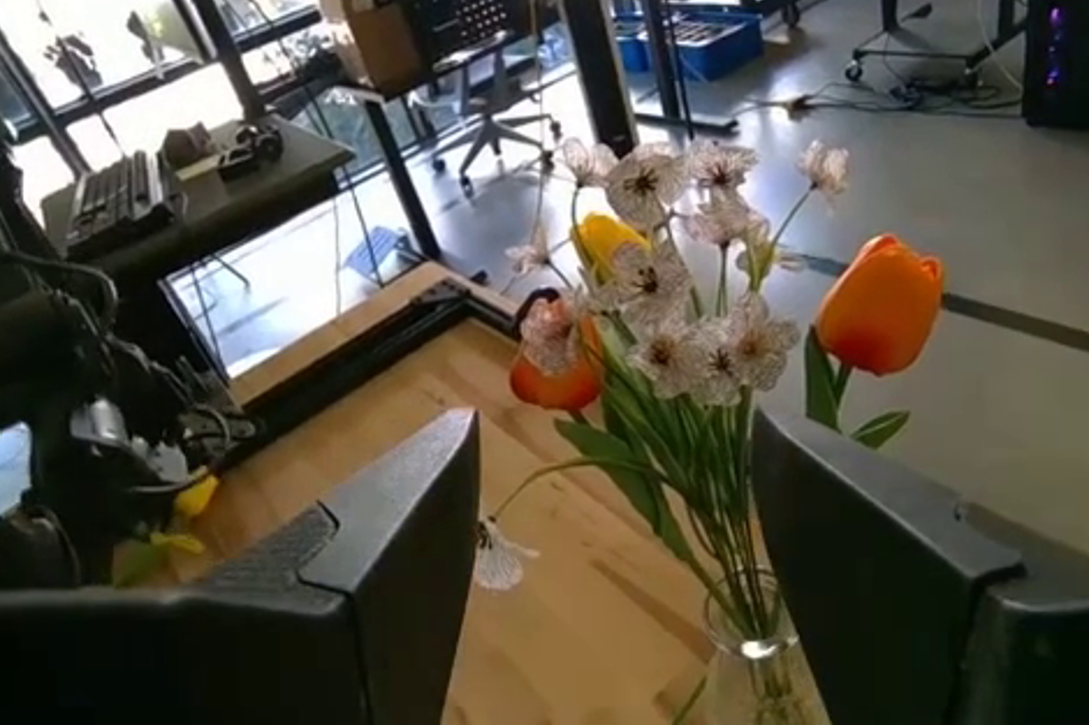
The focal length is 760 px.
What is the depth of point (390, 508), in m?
0.072
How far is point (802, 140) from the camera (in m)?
3.033
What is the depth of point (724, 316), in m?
0.269
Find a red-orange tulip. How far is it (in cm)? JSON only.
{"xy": [881, 304], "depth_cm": 23.6}
